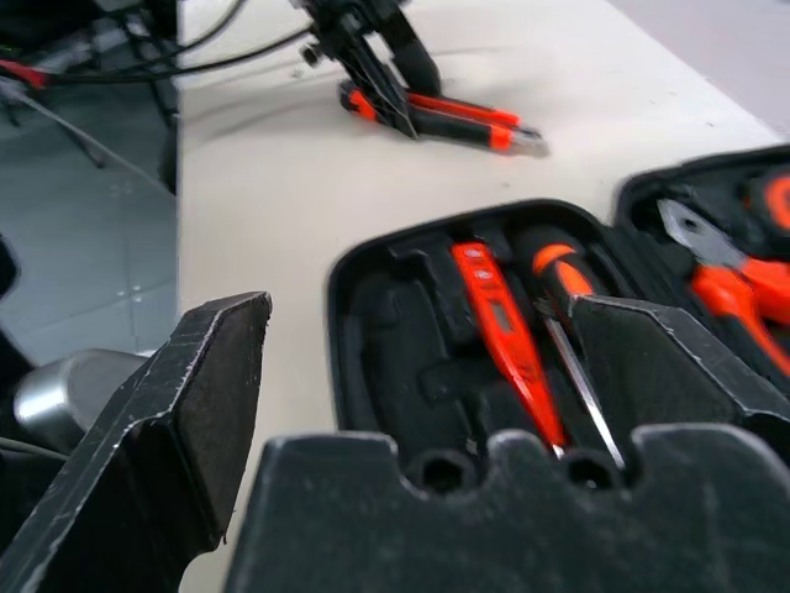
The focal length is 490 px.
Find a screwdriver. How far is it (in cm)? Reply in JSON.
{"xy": [509, 340], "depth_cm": 21.3}
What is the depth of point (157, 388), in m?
0.062
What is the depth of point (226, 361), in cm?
7.5
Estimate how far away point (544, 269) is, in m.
0.233
